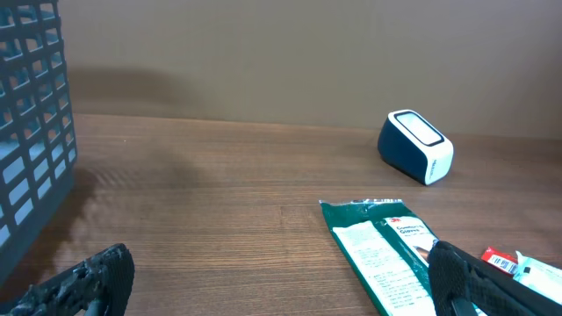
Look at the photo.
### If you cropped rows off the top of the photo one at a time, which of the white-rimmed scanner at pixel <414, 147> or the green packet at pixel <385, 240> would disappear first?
the white-rimmed scanner

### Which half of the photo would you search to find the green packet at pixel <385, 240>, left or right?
right

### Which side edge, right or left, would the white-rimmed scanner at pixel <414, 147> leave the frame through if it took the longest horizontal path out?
left

